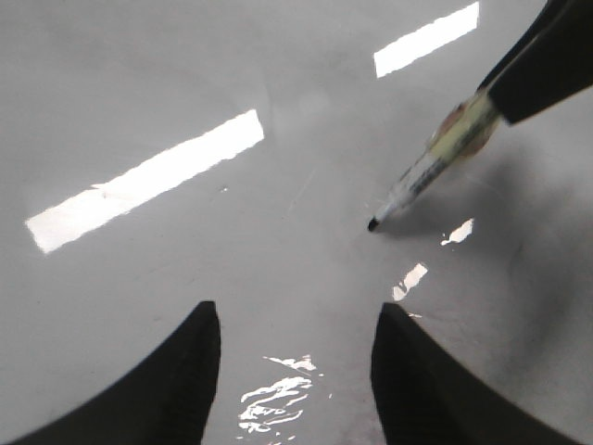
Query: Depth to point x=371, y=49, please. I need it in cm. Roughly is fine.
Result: Estimated at 35 centimeters.
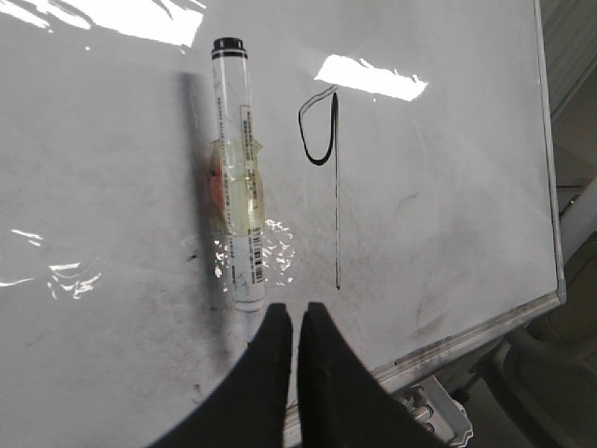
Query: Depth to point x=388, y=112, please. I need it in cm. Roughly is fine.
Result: Estimated at 33 centimeters.
